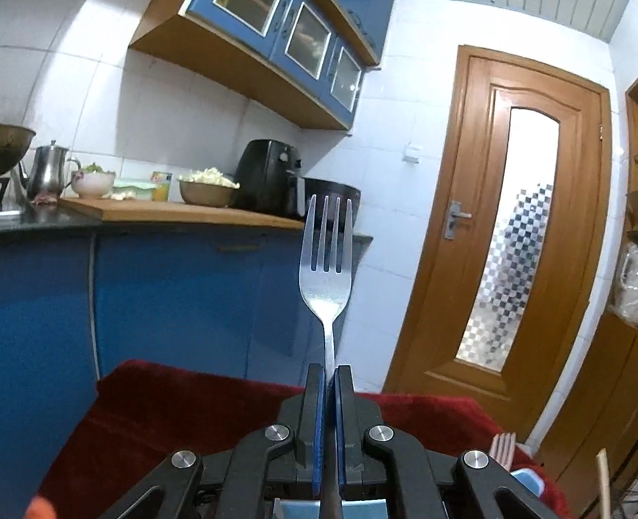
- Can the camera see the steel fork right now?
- Yes
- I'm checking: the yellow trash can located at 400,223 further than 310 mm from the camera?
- Yellow trash can not visible
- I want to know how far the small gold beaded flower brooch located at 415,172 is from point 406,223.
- Not in view
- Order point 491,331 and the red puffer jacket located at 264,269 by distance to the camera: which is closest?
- Not in view
